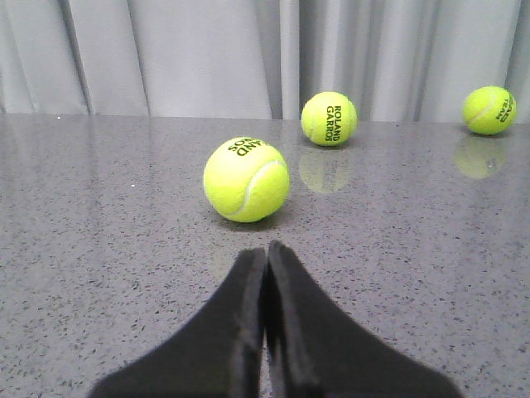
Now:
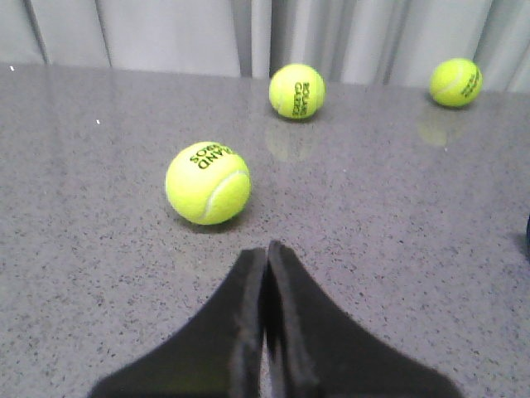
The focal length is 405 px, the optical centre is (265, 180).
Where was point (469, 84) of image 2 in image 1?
[503, 108]
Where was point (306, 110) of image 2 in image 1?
[339, 135]
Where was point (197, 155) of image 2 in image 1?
[235, 145]
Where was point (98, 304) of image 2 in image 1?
[134, 288]
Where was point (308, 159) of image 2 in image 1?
[345, 175]
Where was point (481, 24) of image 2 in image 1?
[506, 58]
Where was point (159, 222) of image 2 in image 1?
[196, 223]
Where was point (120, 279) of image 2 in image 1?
[157, 268]
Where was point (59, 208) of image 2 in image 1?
[96, 213]
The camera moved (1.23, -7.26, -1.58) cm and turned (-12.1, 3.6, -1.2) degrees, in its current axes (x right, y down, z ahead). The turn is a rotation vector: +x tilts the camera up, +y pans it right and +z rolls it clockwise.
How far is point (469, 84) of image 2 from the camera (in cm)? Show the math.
Same point in image 1: (503, 108)
Lens distortion: small
With the camera's turn undone = (503, 108) rotated by (12.1, -3.6, 1.2) degrees = (485, 24)
Shift in y = 24 − 84 = -60 px
Pixels from centre = 24 − 180 = -156 px
Depth = (focal length × move down − pixels from centre × move ahead) / shift = (405 × (-7.26) − (-156) × (-1.58)) / (-60) = (-2940.3 − 246.48) / (-60) = -3186.78 / (-60) = 53.1 cm
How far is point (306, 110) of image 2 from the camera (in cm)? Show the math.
Same point in image 1: (339, 135)
Lens distortion: small
With the camera's turn undone = (339, 135) rotated by (12.1, -3.6, 1.2) degrees = (318, 47)
Shift in y = 47 − 110 = -63 px
Pixels from centre = 47 − 180 = -133 px
Depth = (focal length × move down − pixels from centre × move ahead) / shift = (405 × (-7.26) − (-133) × (-1.58)) / (-63) = (-2940.3 − 210.14) / (-63) = -3150.44 / (-63) = 50.0 cm
